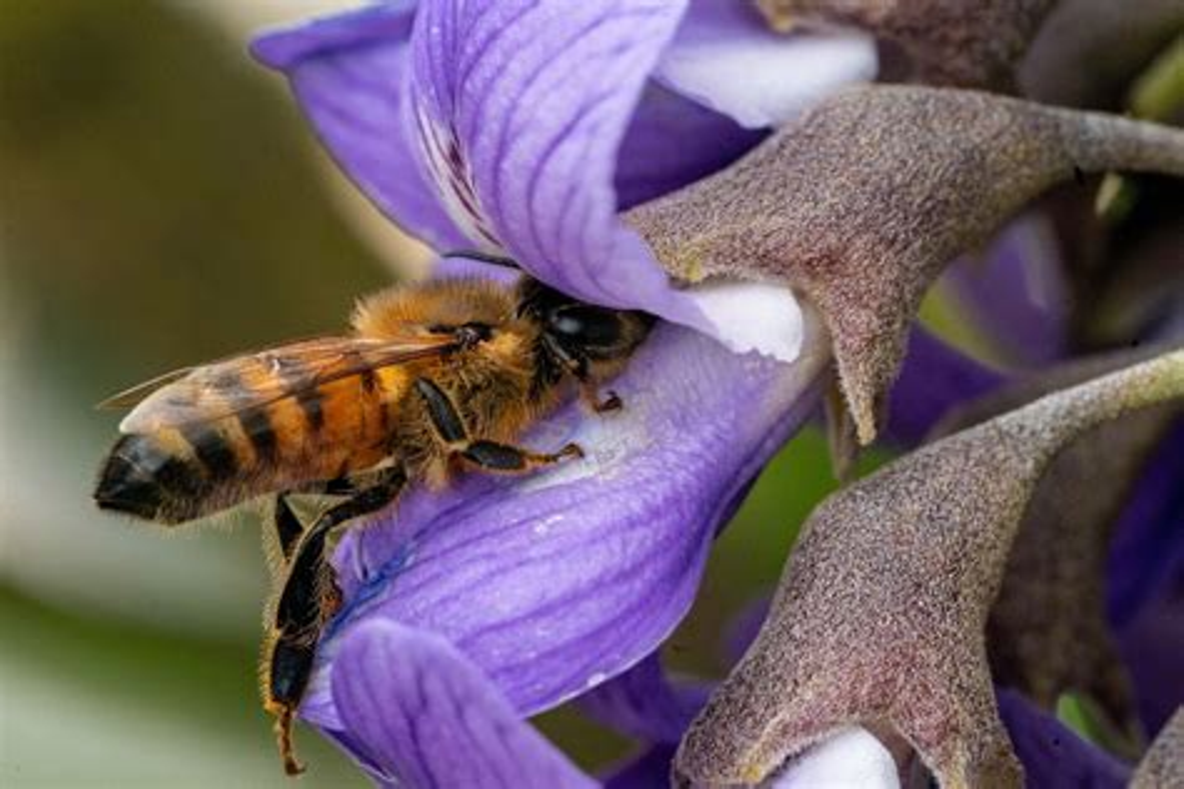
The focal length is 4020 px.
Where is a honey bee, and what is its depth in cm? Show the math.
Pixel: (360, 433)
Endpoints: (106, 508), (640, 313)
Span in pixels = √((640 − 106)² + (508 − 313)²) = 568 px
True span ≈ 1.3 cm
Depth = focal length × true span / span in pixels = 4020 × 1.3 / 568 = 9.2 cm
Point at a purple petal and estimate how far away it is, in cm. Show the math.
Pixel: (583, 525)
Endpoints: (303, 710), (823, 360)
Span in pixels = √((823 − 303)² + (710 − 360)²) = 627 px
True span ≈ 1.4 cm
Depth = focal length × true span / span in pixels = 4020 × 1.4 / 627 = 9.0 cm
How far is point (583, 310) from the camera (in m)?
0.092
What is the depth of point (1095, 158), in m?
0.097
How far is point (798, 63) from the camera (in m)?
0.098
